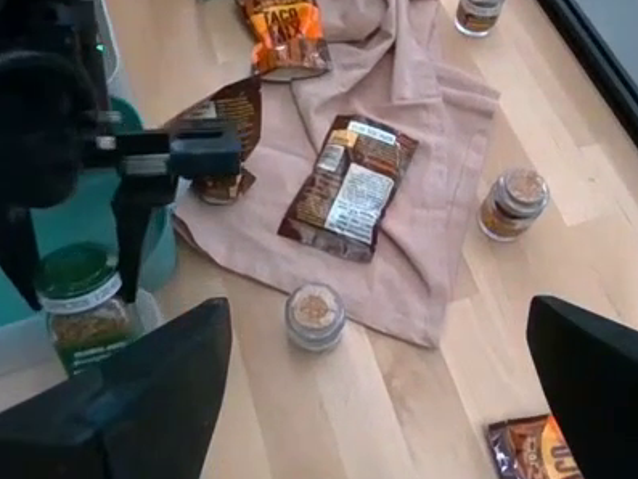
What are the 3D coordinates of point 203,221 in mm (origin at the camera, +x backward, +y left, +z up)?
(-422, 93, 15)

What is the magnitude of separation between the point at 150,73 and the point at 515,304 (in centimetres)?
38.4

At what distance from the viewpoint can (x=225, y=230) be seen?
0.422 meters

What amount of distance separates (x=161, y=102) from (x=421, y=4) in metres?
0.279

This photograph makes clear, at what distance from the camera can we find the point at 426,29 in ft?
1.688

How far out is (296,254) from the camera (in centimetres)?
41.4

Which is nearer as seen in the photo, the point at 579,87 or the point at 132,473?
the point at 132,473

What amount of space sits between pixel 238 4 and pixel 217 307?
0.484 meters

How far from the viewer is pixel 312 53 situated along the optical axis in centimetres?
48.2

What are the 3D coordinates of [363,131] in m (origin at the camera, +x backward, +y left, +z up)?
(-0.446, -0.039, 0.093)

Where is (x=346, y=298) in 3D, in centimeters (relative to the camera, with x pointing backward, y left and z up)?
(-39.9, -2.1, -4.4)

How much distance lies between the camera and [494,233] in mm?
418

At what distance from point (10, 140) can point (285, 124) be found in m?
0.294

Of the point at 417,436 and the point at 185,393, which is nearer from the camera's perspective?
the point at 185,393

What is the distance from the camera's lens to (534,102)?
1.583 ft

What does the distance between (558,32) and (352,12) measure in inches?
8.37

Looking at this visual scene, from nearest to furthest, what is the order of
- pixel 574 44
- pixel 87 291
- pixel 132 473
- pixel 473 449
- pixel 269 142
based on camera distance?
1. pixel 132 473
2. pixel 87 291
3. pixel 473 449
4. pixel 269 142
5. pixel 574 44

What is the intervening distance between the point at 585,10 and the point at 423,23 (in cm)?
156.8

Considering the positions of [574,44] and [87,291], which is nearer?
[87,291]

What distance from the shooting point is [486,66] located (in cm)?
50.0

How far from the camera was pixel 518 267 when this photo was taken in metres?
0.416

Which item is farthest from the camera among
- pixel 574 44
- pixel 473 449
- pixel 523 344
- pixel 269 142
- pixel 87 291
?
pixel 574 44

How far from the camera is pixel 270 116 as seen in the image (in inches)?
18.48
